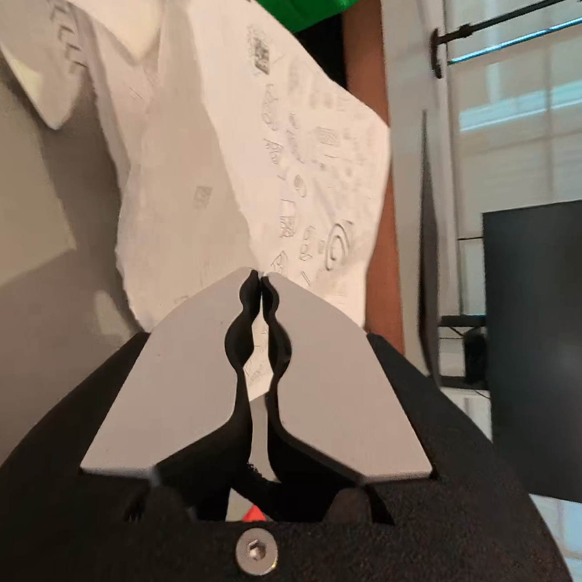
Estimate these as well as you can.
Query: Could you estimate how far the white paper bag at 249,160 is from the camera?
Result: 5.7 inches
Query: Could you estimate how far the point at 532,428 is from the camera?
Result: 87.3 inches
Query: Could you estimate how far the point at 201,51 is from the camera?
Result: 4.9 inches
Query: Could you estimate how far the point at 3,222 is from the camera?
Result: 4.7 inches
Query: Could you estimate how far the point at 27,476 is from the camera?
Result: 2.2 inches
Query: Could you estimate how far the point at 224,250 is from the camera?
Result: 5.7 inches
